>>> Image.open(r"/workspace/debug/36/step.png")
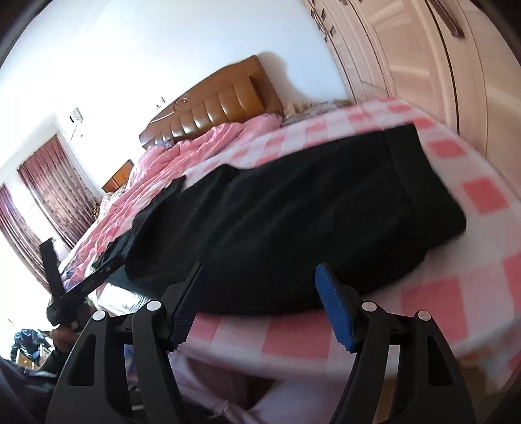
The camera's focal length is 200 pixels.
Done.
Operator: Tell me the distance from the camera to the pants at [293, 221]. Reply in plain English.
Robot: From the look of it, the pants at [293, 221] are 8.8 inches from the camera.
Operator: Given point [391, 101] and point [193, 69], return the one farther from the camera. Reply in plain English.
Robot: Comparing point [391, 101] with point [193, 69], the object at greater depth is point [193, 69].
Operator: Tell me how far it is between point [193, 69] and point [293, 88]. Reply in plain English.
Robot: The direct distance between point [193, 69] and point [293, 88] works out to 40.3 inches.
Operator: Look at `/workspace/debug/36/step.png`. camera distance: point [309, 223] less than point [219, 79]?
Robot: yes
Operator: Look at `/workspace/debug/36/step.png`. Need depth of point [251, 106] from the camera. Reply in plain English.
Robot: Looking through the camera, point [251, 106] is about 61.0 inches away.
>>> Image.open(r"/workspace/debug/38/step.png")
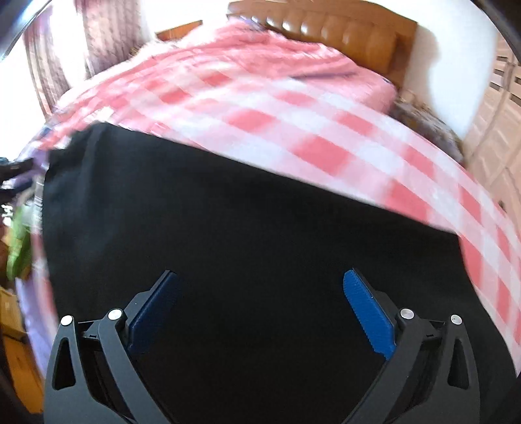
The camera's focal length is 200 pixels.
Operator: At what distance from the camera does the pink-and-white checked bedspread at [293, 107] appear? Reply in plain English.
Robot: In camera coordinates, the pink-and-white checked bedspread at [293, 107] has a depth of 11.3 inches.
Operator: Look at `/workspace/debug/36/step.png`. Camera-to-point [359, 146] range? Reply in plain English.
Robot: From the lens, point [359, 146] is about 9.4 inches away.
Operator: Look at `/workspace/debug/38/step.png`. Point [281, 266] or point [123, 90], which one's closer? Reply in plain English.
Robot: For point [123, 90] versus point [281, 266], closer to the camera is point [281, 266].
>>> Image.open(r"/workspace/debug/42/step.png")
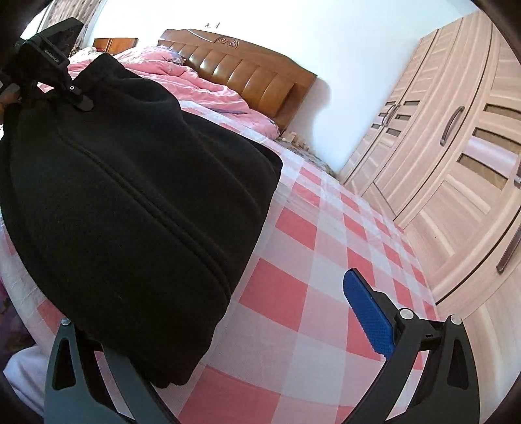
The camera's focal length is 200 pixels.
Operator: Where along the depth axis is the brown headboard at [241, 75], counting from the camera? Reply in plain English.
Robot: The z-distance from the camera to the brown headboard at [241, 75] is 55.1 inches.
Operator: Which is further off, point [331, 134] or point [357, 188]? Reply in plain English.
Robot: When point [331, 134] and point [357, 188] are compared by camera distance, the farther is point [331, 134].
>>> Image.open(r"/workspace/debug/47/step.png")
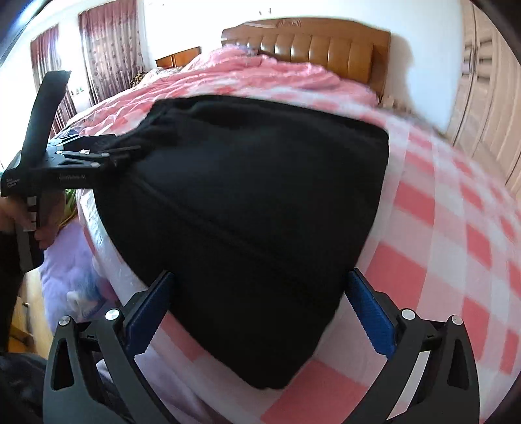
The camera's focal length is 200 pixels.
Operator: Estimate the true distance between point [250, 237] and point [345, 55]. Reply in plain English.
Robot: A string stretched from point [250, 237] to point [345, 55] would measure 66.8 inches.
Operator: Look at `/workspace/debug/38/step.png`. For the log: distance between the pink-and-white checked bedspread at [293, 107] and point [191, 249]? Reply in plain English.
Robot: The pink-and-white checked bedspread at [293, 107] and point [191, 249] sit about 10.5 inches from each other.
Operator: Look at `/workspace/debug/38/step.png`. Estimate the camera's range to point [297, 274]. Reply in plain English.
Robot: Point [297, 274] has a depth from the camera of 5.1 inches.
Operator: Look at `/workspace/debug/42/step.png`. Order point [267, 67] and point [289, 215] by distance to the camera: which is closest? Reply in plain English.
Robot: In the comparison between point [267, 67] and point [289, 215], the closer to the camera is point [289, 215].
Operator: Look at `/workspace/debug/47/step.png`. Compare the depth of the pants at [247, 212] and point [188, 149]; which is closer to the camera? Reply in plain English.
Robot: Of point [188, 149] and the pants at [247, 212], the one nearer the lens is the pants at [247, 212].
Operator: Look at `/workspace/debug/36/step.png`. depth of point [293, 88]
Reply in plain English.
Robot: The image puts point [293, 88] at a depth of 59.6 inches.
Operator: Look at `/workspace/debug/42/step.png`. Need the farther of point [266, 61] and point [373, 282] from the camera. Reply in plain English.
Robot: Looking at point [266, 61] and point [373, 282], the one further back is point [266, 61].
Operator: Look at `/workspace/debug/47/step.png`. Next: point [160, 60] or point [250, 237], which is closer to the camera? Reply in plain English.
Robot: Comparing point [160, 60] and point [250, 237], the smaller distance from the camera belongs to point [250, 237].
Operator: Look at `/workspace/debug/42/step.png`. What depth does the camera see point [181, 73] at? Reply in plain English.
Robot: The distance from the camera to point [181, 73] is 45.7 inches.
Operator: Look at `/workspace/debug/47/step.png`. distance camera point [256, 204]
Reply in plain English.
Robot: Point [256, 204] is at a depth of 4.4 inches.
